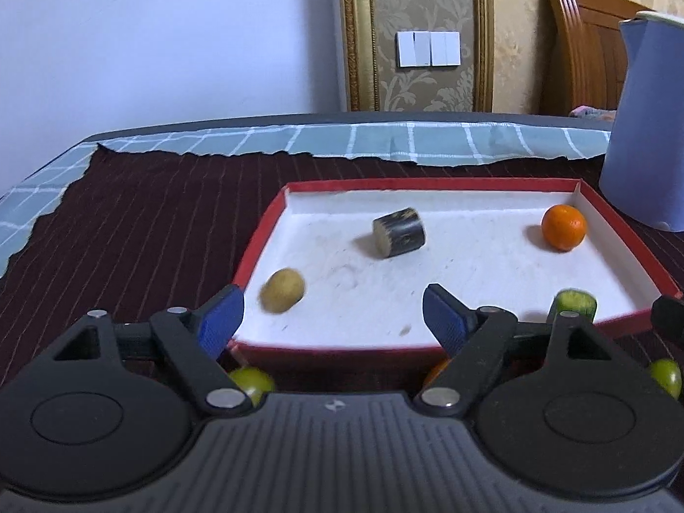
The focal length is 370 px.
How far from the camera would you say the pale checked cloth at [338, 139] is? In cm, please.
approx. 54.5 cm
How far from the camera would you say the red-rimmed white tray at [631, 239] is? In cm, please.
approx. 23.9 cm
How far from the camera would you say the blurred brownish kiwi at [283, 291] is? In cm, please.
approx. 24.9 cm
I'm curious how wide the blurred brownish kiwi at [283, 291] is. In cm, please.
approx. 2.6 cm
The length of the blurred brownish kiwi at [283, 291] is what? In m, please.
approx. 0.038 m
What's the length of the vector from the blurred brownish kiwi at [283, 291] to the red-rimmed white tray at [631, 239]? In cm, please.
approx. 29.4 cm
